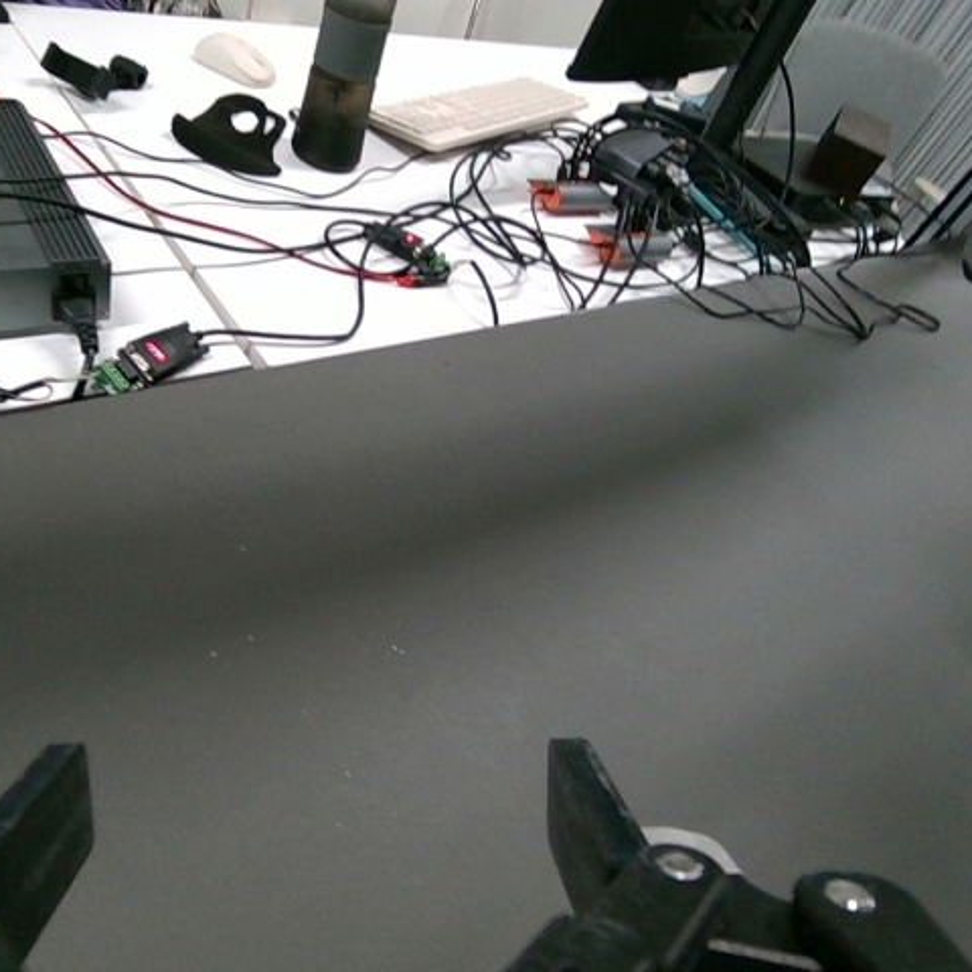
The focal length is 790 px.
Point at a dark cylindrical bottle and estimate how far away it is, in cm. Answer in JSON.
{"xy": [361, 49], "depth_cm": 78.2}
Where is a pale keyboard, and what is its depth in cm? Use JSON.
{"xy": [438, 122], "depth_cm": 98.6}
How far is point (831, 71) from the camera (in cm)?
187.8
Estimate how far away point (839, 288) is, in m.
1.015
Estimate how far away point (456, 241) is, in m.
0.829
